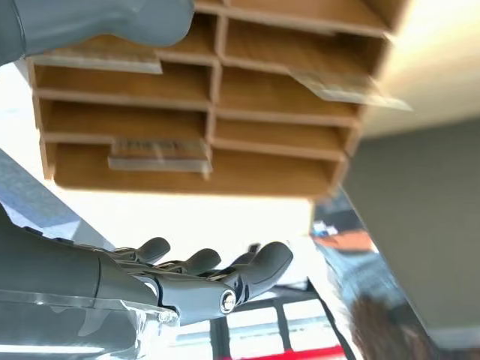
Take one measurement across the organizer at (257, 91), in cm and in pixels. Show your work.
Actual size ≈ 19.3 cm
Edge pixels: (33, 99), (383, 99)
Size in pixels = 383 - 33 = 350 px
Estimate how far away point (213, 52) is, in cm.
18.3
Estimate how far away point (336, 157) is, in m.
0.239
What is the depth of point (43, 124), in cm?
19.0
